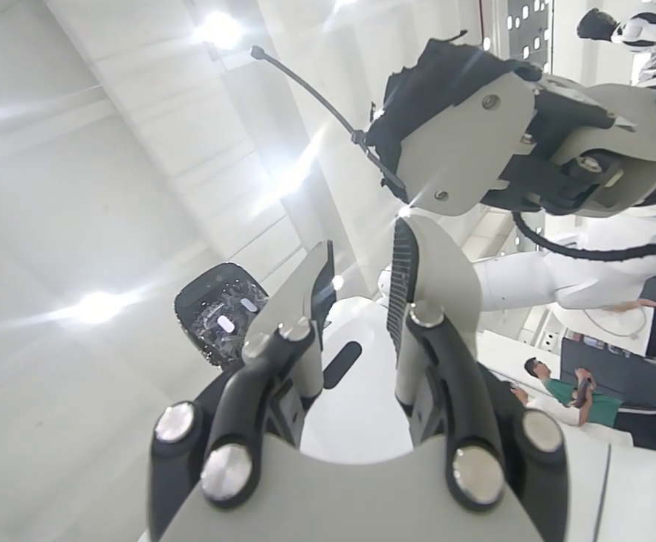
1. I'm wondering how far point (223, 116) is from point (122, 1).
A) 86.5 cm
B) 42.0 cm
A
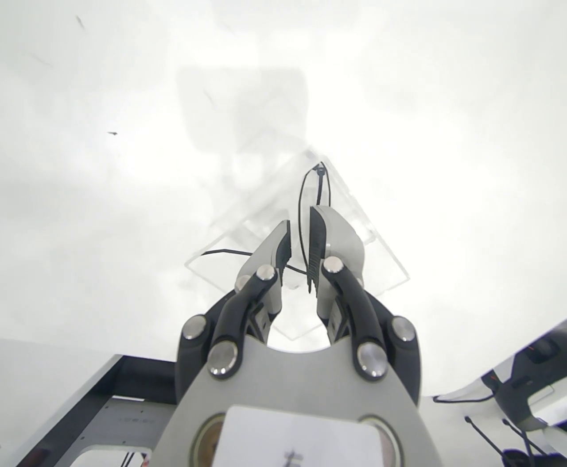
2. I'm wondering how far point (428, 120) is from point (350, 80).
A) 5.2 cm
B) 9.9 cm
A
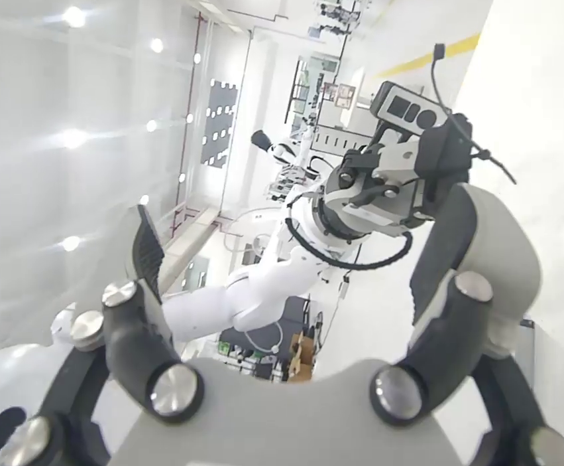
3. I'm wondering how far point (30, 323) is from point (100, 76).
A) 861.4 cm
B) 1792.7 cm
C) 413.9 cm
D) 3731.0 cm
C
